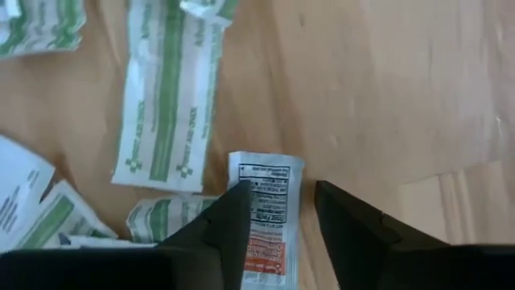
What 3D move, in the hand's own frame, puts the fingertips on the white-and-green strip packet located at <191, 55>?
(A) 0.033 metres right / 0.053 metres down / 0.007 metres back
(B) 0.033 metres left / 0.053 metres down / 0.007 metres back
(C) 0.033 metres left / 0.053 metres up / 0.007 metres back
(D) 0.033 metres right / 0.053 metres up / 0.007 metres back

C

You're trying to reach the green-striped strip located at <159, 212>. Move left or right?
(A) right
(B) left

B

